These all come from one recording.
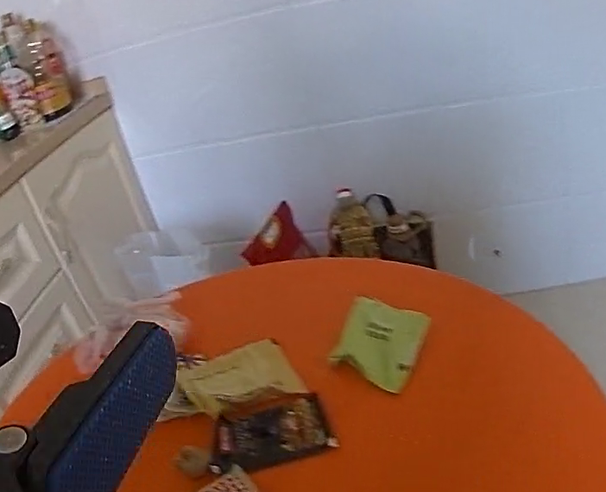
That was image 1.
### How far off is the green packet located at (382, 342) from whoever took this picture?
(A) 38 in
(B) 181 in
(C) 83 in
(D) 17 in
D

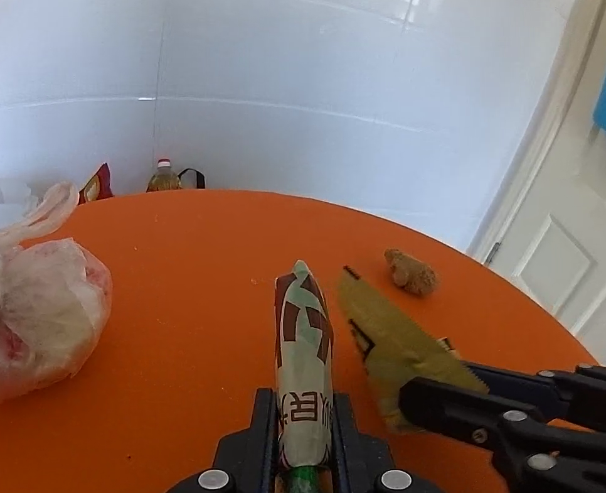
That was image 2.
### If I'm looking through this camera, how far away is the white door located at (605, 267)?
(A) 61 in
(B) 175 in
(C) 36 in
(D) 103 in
C

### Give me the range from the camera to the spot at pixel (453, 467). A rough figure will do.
5 in

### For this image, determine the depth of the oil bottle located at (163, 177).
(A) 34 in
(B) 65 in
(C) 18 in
A

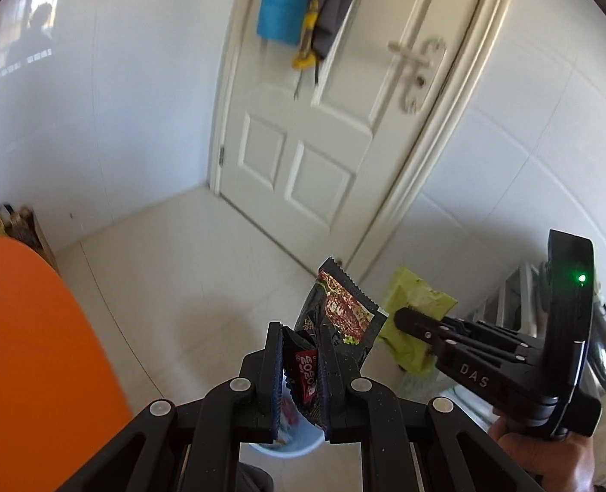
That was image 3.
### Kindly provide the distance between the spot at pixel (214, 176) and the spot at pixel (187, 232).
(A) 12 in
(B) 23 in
A

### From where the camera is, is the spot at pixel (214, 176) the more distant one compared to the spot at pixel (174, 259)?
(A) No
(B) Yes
B

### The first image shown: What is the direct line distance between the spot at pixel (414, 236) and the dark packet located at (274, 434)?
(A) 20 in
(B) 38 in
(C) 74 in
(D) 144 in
B

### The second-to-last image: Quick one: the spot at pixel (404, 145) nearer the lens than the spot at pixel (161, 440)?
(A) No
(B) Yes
A

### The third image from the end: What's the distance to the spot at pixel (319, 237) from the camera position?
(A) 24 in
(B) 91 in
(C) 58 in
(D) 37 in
C

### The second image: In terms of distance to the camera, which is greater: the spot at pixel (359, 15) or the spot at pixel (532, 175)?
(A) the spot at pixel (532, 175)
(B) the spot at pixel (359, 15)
A

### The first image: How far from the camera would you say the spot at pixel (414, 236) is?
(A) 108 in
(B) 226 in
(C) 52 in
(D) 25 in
C

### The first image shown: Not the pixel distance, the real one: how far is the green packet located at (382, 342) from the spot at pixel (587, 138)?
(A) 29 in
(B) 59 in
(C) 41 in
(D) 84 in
C

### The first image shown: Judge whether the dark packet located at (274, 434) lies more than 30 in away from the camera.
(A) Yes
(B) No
B

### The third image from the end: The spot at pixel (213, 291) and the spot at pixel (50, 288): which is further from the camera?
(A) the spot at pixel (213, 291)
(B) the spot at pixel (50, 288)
B

